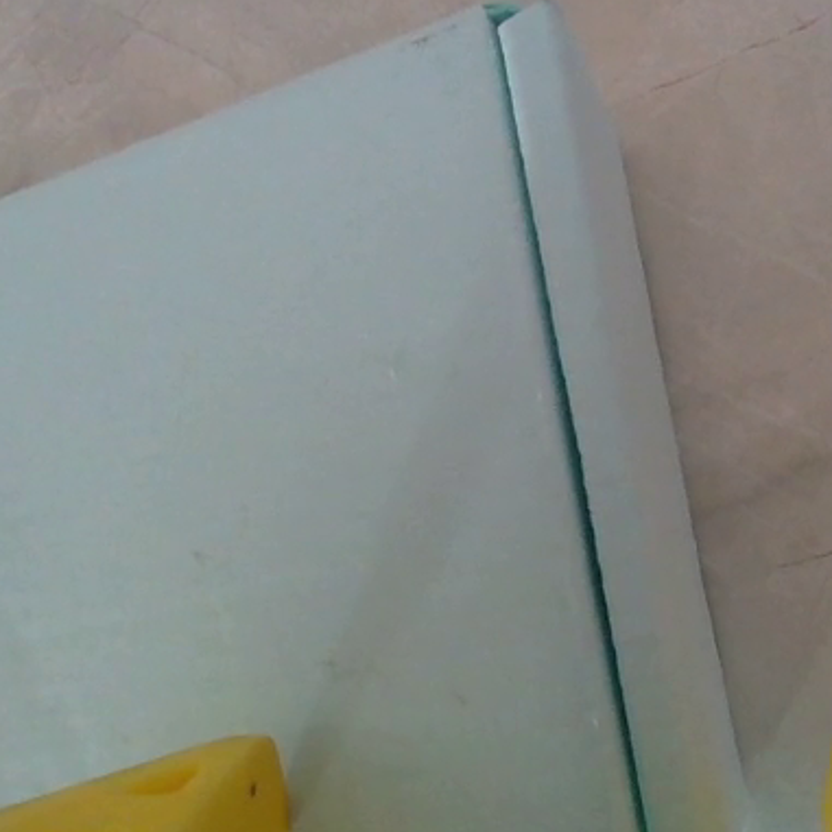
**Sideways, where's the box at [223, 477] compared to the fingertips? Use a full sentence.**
To be in line with the box at [223, 477], the fingertips should slide 3.9cm left.

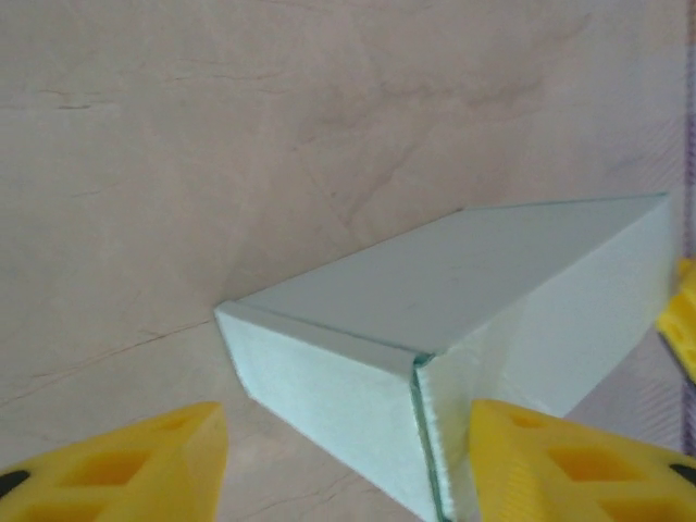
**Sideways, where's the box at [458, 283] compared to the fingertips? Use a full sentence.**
To be in line with the box at [458, 283], the fingertips should slide 3.3cm right.

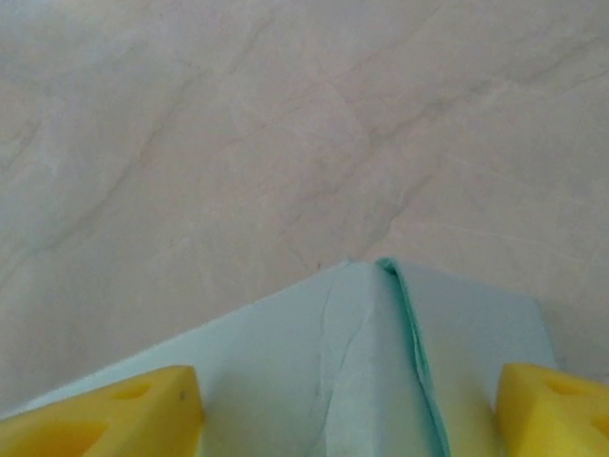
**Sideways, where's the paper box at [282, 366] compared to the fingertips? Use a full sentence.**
To be in line with the paper box at [282, 366], the fingertips should slide 1.2cm left.

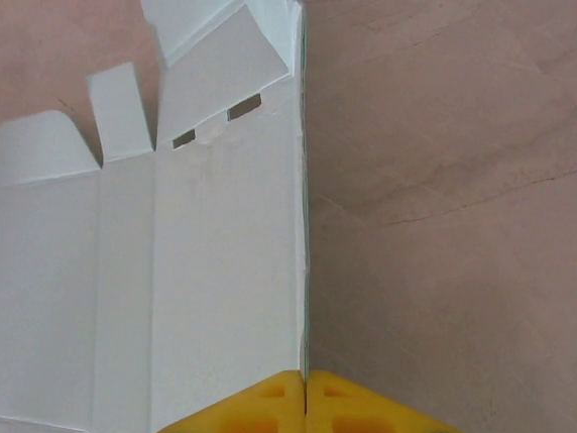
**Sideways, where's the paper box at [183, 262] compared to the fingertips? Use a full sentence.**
To be in line with the paper box at [183, 262], the fingertips should slide 5.4cm left.

